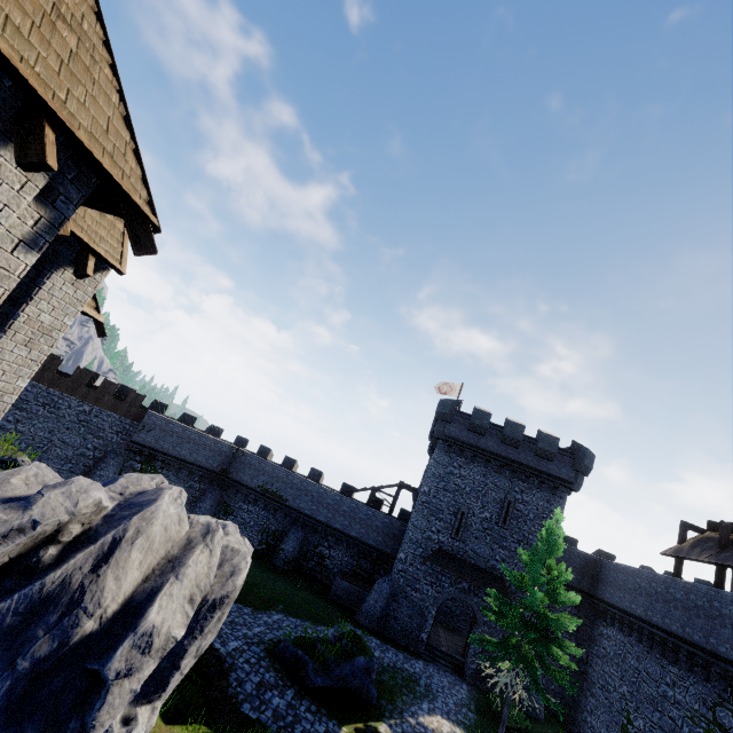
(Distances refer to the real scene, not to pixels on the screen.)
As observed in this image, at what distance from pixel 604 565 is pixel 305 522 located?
22.6m

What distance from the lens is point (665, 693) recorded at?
17984mm

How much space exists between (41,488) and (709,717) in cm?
2535

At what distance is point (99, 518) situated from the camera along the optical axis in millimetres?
5750

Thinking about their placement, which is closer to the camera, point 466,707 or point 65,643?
point 65,643

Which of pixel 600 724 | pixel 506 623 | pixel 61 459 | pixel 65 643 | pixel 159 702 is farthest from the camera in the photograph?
pixel 61 459

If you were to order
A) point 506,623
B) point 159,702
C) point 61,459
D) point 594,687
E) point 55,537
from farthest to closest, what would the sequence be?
1. point 61,459
2. point 594,687
3. point 506,623
4. point 159,702
5. point 55,537

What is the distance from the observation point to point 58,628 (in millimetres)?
4605

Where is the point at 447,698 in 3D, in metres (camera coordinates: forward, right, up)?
(19.17, 4.22, -17.34)

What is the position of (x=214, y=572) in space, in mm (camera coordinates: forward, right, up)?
(6328, -2620, -3550)

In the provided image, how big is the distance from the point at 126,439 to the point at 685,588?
37.2 meters

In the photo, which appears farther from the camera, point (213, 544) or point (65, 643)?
point (213, 544)

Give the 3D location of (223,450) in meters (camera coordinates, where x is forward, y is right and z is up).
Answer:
(33.00, -12.84, -7.58)

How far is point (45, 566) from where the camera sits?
493cm

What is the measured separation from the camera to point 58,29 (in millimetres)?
4121

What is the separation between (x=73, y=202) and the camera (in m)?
4.64

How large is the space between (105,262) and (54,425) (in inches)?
1041

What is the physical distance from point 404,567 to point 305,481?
10.9 meters

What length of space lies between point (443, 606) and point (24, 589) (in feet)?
113

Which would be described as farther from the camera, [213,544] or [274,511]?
[274,511]

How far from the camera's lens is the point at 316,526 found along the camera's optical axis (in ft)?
101

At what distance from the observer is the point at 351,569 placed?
29.6 m

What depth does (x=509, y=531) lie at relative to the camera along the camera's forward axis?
26203mm
